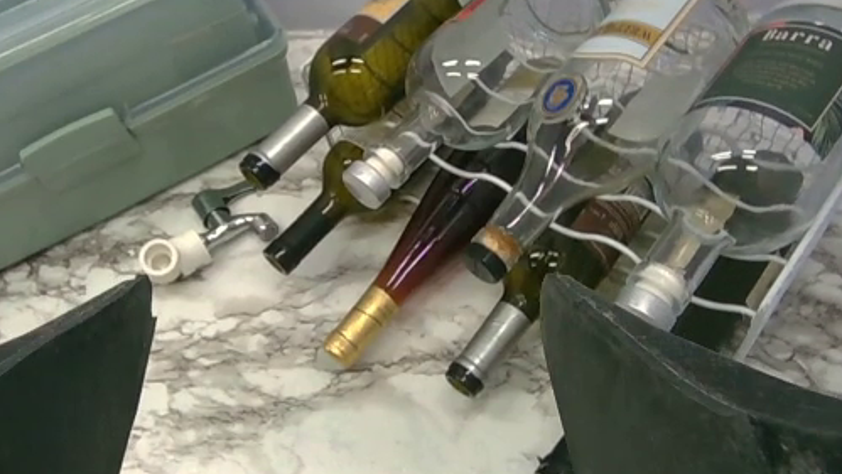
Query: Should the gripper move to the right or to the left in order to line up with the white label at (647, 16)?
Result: right
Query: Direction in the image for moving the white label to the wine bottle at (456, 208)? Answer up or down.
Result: down
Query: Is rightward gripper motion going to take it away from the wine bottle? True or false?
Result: False
